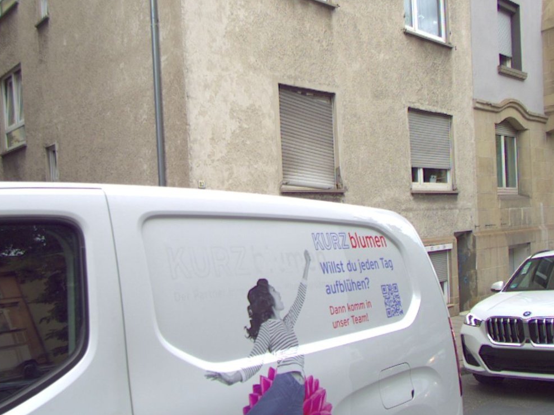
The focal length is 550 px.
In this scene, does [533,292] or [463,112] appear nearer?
[533,292]

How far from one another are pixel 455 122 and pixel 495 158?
2.01m

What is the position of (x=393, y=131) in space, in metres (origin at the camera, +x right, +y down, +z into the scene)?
(2.25, -1.42, 11.43)

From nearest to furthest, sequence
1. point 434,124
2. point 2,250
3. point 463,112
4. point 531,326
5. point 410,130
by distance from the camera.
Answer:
point 2,250 → point 531,326 → point 410,130 → point 434,124 → point 463,112

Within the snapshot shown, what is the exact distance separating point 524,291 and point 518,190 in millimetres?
9762

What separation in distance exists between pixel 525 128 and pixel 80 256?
16.6 metres

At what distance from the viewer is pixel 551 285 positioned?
699cm

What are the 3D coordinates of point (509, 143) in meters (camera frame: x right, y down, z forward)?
(6.64, -1.74, 17.28)

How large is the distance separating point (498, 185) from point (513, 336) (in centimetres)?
904

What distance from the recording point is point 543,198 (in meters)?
16.7

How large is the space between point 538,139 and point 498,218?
334 cm

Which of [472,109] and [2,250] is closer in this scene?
[2,250]

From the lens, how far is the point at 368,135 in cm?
1079

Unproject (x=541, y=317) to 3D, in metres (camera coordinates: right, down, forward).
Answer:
(2.88, 1.18, 6.47)

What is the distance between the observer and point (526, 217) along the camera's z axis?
52.1 ft

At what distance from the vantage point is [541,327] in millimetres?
6118

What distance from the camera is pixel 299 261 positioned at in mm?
2149

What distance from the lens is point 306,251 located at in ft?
7.20

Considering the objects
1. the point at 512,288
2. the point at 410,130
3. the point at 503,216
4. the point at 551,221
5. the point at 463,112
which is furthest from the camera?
the point at 551,221

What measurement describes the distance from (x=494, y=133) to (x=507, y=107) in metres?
1.12

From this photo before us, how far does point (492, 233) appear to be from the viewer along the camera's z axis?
46.3 ft

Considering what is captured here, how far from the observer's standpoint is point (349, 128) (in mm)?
10374
